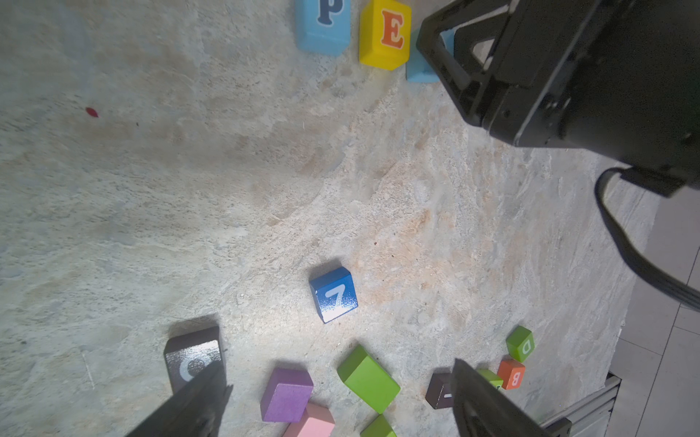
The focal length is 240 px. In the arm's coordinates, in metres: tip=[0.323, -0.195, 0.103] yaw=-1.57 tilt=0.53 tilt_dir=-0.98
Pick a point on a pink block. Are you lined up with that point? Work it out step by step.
Pink block: at (317, 422)
Where the gripper would land: (285, 283)
Offset right in the picture: about 0.018 m
Offset up in the picture: about -0.107 m
Picture right, in the arm's axes = (cos(yaw), sin(yaw)) = (cos(-1.57), sin(-1.57)) = (0.001, -1.000)
Picture up, in the arm's axes = (-sin(yaw), cos(yaw)) = (1.000, 0.001)
Move = offset right * picture right + offset up * picture up = 0.018 * (0.001, -1.000) + (-0.107) * (1.000, 0.001) = (-0.107, -0.018) m
New position = tip + move = (0.323, -0.195) + (-0.107, -0.018) = (0.216, -0.213) m
Length of the move = sqrt((-0.107)^2 + (-0.018)^2) = 0.109 m
Lined up (within 0.02 m)? 0.109 >= 0.02, so no
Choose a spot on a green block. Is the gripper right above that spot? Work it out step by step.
Green block: at (363, 375)
Where the gripper would land: (285, 283)
Offset right in the picture: about 0.058 m
Offset up in the picture: about -0.081 m
Picture right, in the arm's axes = (cos(yaw), sin(yaw)) = (cos(-1.57), sin(-1.57)) = (0.001, -1.000)
Picture up, in the arm's axes = (-sin(yaw), cos(yaw)) = (1.000, 0.001)
Move = offset right * picture right + offset up * picture up = 0.058 * (0.001, -1.000) + (-0.081) * (1.000, 0.001) = (-0.081, -0.058) m
New position = tip + move = (0.323, -0.195) + (-0.081, -0.058) = (0.242, -0.253) m
Length of the move = sqrt((-0.081)^2 + (-0.058)^2) = 0.100 m
Lined up (within 0.02 m)? 0.100 >= 0.02, so no
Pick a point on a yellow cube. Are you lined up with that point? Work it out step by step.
Yellow cube: at (385, 17)
Where the gripper would land: (285, 283)
Offset right in the picture: about 0.061 m
Offset up in the picture: about 0.158 m
Picture right, in the arm's axes = (cos(yaw), sin(yaw)) = (cos(-1.57), sin(-1.57)) = (0.001, -1.000)
Picture up, in the arm's axes = (-sin(yaw), cos(yaw)) = (1.000, 0.001)
Move = offset right * picture right + offset up * picture up = 0.061 * (0.001, -1.000) + 0.158 * (1.000, 0.001) = (0.158, -0.061) m
New position = tip + move = (0.323, -0.195) + (0.158, -0.061) = (0.481, -0.256) m
Length of the move = sqrt(0.158^2 + (-0.061)^2) = 0.169 m
Lined up (within 0.02 m)? 0.169 >= 0.02, so no
